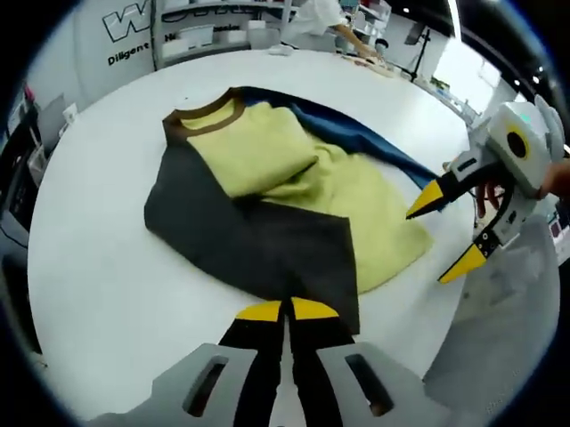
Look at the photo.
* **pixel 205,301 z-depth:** 0.127m.
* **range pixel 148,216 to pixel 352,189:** 0.219m.
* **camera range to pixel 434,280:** 0.157m.
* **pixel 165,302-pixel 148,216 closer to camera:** Pixel 165,302.
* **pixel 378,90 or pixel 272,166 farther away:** Pixel 378,90.
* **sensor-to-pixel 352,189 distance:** 0.209m.
